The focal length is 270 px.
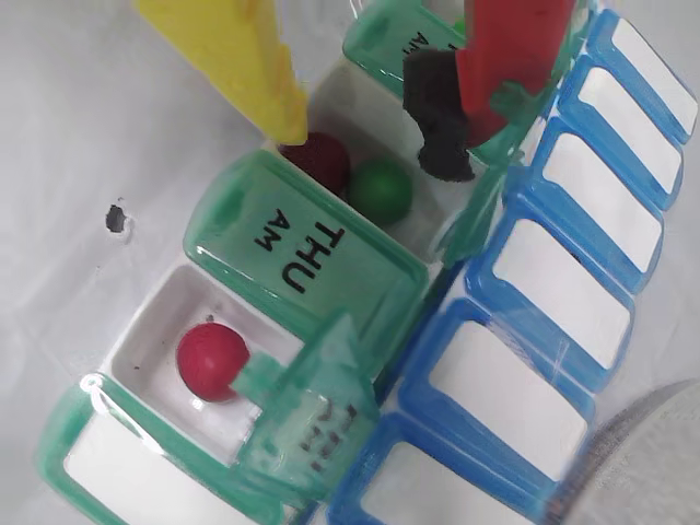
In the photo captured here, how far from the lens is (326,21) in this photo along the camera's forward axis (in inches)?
6.91

